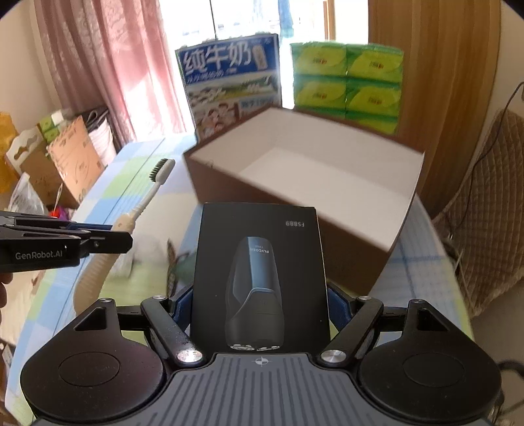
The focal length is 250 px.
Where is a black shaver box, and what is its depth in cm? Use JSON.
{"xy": [259, 284], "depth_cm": 10.2}
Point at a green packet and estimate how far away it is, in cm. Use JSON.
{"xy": [379, 98], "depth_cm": 46.5}
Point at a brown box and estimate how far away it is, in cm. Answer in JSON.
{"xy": [281, 156], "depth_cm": 54.5}
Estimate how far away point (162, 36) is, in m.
0.980
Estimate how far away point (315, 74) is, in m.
0.477
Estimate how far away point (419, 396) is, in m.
0.036
